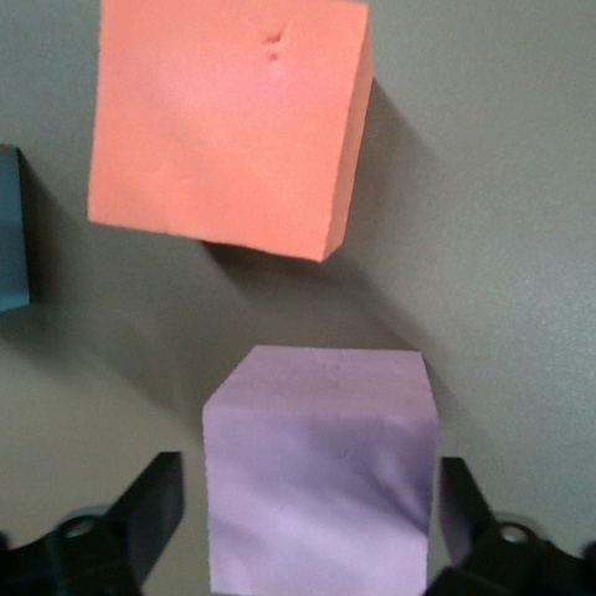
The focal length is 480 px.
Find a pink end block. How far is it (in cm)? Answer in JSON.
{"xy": [322, 435], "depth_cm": 12.6}
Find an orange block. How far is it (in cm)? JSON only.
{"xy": [234, 99], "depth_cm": 11.2}
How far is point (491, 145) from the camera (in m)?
0.16
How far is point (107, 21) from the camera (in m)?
0.11
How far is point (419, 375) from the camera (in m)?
0.15
